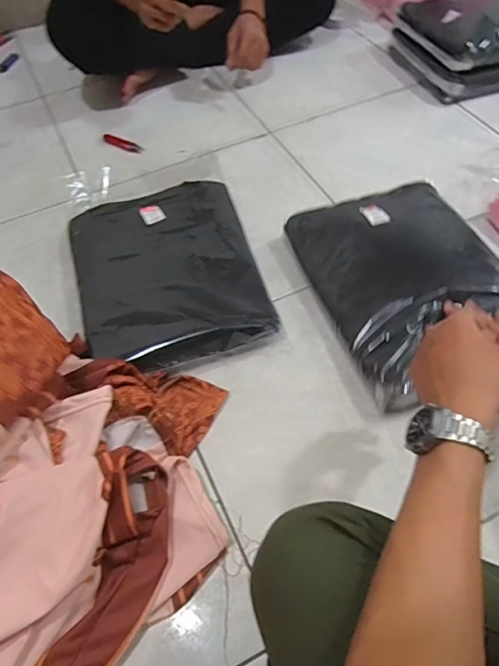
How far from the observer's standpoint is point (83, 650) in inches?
18.13

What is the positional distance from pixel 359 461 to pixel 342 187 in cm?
51.3

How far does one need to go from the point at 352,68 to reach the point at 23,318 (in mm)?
990

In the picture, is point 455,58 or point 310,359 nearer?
point 310,359

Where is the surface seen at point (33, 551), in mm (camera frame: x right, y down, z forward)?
(-204, 205, 447)

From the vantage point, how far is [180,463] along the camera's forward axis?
0.560 m

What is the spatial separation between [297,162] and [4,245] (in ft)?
1.810

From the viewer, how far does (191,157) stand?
932mm

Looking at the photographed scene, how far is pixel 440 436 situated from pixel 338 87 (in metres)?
0.936

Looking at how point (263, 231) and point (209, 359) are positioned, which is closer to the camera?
point (209, 359)

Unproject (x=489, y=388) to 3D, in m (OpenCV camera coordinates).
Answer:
(0.195, 0.045, 0.386)

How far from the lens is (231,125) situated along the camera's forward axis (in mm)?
999

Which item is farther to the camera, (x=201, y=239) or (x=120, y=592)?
(x=201, y=239)

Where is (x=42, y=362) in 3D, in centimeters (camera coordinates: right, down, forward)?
(-21.9, 3.1, 50.2)

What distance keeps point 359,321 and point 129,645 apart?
0.463m

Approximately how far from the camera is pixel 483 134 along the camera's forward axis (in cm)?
96.5

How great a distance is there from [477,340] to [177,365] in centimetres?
38.0

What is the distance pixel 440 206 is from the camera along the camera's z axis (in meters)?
0.770

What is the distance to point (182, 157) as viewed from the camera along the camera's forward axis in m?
0.941

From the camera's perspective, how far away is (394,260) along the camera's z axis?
0.694m

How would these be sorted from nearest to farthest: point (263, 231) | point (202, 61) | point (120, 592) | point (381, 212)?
point (120, 592) < point (381, 212) < point (263, 231) < point (202, 61)

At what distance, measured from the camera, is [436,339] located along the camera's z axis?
0.424 meters

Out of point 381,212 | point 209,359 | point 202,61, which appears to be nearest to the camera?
point 209,359
